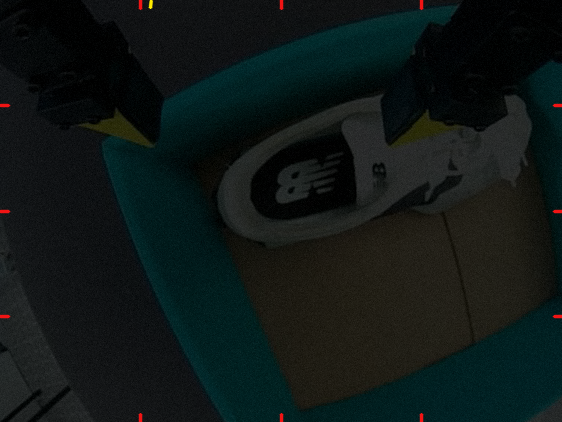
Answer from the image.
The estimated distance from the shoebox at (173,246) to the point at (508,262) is 32.8 centimeters.
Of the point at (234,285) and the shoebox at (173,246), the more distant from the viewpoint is the point at (234,285).
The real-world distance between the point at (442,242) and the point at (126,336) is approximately 36.6 centimeters.
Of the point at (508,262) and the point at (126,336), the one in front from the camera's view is the point at (508,262).
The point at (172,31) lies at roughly 29.3 centimeters from the camera.
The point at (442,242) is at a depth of 27.8 centimeters.
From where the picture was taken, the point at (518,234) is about 26.9 centimeters away.
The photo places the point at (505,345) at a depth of 24.2 centimeters.
